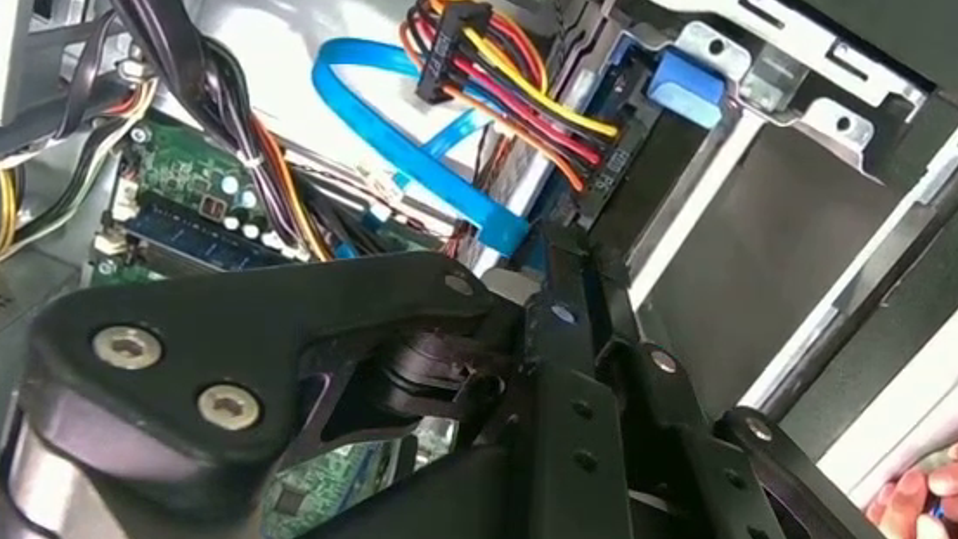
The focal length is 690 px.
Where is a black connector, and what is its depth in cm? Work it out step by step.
Pixel: (465, 14)
Opposite edges: (435, 103), (471, 2)
Size in pixels = sqrt((471 - 435)^2 + (103 - 2)^2) = 107 px
Actual size ≈ 2.5 cm
Depth = focal length * actual size / size in pixels = 690 * 2.5 / 107 = 16.1 cm
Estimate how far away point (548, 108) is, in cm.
16.1
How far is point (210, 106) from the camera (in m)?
0.237
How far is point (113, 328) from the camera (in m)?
0.070
